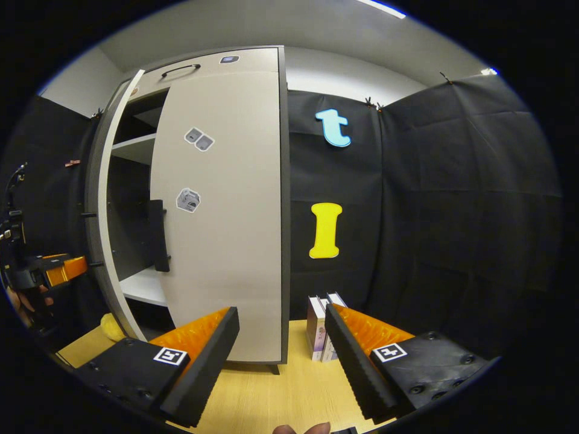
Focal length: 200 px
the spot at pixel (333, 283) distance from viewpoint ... 1.058 meters
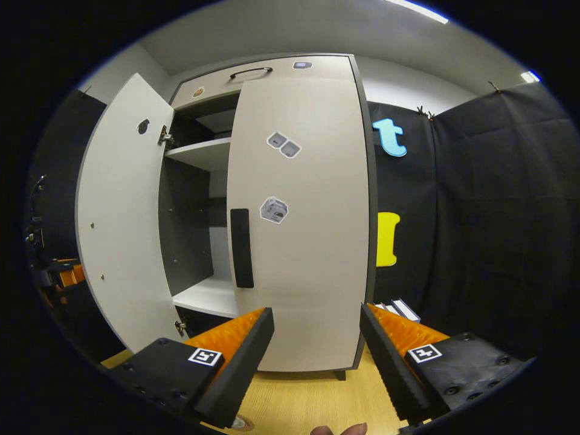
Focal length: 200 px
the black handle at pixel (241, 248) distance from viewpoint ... 0.335 meters
